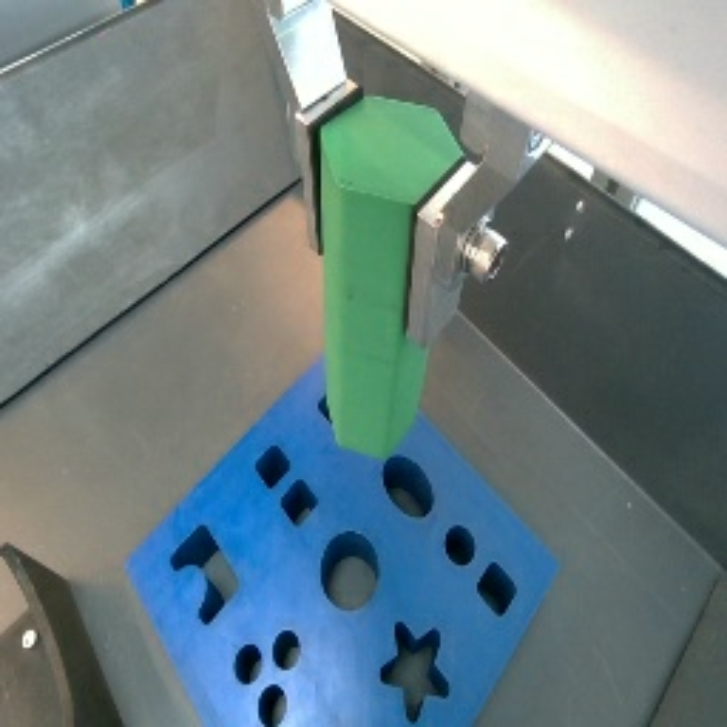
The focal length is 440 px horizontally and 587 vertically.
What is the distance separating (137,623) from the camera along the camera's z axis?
356 millimetres

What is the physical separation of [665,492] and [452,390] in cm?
19.1

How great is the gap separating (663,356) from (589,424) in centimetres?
9.5

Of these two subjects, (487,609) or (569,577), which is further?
(569,577)

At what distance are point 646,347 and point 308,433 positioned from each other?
267 millimetres

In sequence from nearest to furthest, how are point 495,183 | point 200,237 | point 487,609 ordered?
point 495,183, point 487,609, point 200,237

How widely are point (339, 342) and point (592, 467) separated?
13.63 inches

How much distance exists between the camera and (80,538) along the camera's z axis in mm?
387

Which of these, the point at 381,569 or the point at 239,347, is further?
the point at 239,347

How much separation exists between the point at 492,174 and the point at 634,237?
257mm

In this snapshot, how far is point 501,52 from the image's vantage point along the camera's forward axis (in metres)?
0.07

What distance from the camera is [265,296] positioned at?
50.1cm

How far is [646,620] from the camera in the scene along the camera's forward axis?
34.6cm

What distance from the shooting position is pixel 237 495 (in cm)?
34.8

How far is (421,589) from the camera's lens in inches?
12.36

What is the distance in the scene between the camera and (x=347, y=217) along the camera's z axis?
0.12 meters

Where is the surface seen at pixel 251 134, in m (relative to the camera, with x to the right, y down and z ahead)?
(-0.128, -0.211, 0.544)

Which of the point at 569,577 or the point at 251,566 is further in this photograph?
the point at 569,577

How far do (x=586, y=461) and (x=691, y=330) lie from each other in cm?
13.5

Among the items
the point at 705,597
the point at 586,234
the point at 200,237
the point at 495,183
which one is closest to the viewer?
the point at 495,183

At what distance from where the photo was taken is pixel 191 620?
30.9cm

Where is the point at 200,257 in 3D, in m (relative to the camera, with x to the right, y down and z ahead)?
(-0.186, -0.096, 0.530)

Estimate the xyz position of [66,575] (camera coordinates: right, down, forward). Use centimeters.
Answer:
(-24.6, 13.6, 37.4)
